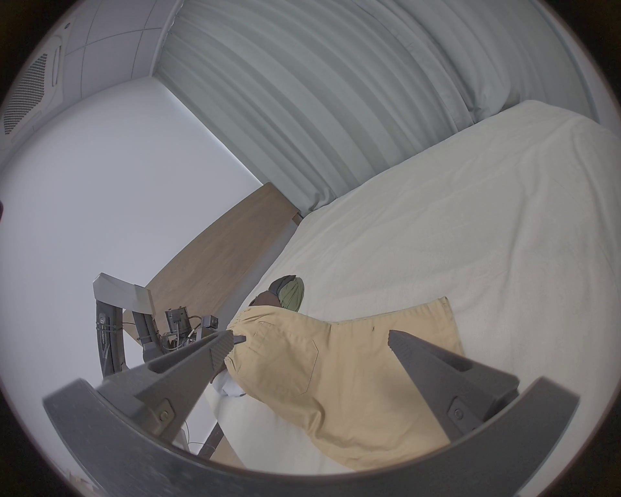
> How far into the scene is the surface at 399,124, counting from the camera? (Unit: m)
About 0.787m
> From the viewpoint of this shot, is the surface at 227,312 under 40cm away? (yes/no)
No
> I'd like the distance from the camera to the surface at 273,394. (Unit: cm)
About 23.2cm
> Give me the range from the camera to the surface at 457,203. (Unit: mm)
About 352mm
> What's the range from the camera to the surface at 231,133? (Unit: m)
About 1.183m
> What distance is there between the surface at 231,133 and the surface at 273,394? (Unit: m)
About 1.676m
